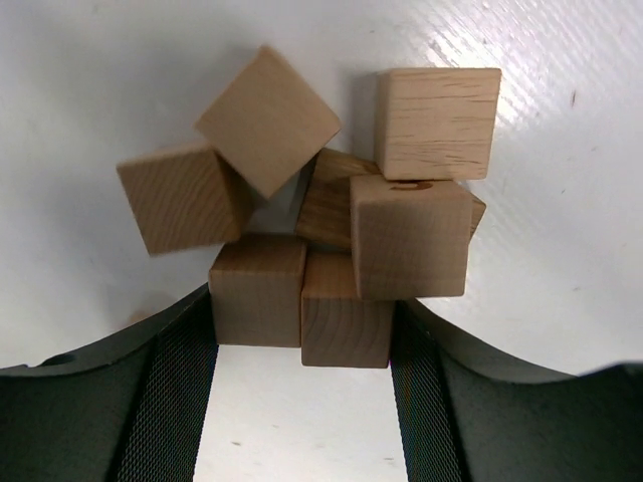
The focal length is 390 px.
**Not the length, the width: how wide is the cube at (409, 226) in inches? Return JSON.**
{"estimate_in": 1.2}

